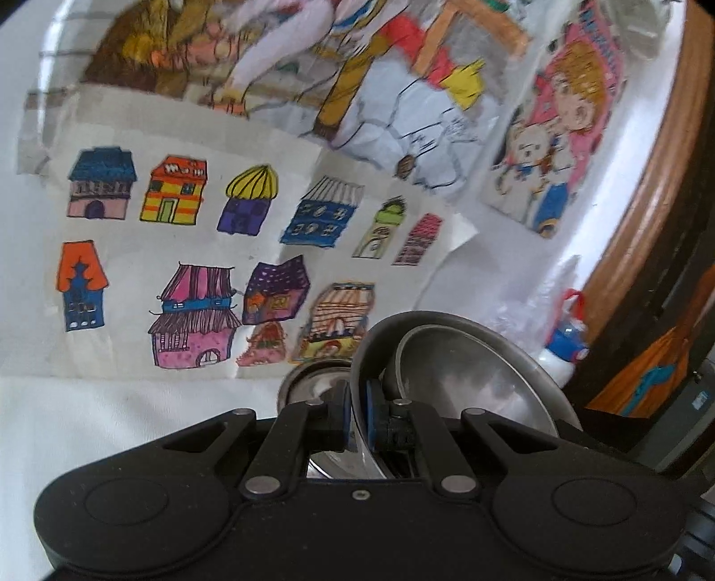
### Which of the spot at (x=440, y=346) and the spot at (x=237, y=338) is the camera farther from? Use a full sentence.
Out of the spot at (x=440, y=346) and the spot at (x=237, y=338), the one further from the camera is the spot at (x=237, y=338).

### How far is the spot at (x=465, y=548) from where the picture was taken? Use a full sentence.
From where the picture was taken, the spot at (x=465, y=548) is about 1.7 inches away.

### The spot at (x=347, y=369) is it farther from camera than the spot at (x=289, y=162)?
yes

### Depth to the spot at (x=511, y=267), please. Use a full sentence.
From where the picture was taken, the spot at (x=511, y=267) is about 18.6 inches away.

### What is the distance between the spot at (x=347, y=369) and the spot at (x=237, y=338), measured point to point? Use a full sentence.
The Euclidean distance from the spot at (x=347, y=369) to the spot at (x=237, y=338) measures 4.9 inches.

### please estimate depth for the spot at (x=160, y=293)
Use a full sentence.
From the viewpoint of this photo, the spot at (x=160, y=293) is 8.9 inches away.

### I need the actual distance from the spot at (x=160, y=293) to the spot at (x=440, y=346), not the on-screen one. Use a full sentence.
A string stretched from the spot at (x=160, y=293) to the spot at (x=440, y=346) would measure 8.2 inches.

